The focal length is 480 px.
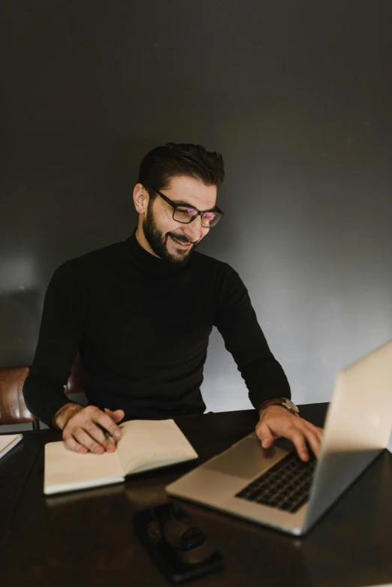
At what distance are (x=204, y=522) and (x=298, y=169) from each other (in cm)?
168

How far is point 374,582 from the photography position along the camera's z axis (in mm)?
608

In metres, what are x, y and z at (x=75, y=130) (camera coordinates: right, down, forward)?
(-0.47, -0.64, 1.91)

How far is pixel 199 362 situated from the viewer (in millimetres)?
1614

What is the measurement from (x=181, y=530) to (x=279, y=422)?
0.38m

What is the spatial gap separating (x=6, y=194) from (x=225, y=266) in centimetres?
92

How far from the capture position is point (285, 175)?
82.5 inches

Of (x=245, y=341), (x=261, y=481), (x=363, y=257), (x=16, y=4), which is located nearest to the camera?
(x=261, y=481)

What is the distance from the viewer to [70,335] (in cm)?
141

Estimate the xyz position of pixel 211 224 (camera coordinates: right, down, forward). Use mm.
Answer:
(48, -216, 1521)

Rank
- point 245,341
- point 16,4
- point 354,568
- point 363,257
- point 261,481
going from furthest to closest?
point 363,257 > point 16,4 > point 245,341 > point 261,481 > point 354,568

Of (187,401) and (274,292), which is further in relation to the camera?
(274,292)

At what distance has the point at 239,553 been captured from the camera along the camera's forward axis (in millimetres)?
673

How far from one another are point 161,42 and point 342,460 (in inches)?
69.4

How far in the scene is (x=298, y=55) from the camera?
80.4 inches

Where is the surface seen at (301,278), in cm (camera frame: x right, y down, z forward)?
(48, -7, 218)

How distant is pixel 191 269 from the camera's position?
5.32 ft

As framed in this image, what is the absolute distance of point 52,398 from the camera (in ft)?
4.01

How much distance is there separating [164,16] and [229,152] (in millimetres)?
580

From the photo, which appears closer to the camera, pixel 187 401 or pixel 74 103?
pixel 187 401

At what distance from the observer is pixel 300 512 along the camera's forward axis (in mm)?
746

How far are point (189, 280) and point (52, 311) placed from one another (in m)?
0.45

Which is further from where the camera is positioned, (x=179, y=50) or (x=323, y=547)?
(x=179, y=50)
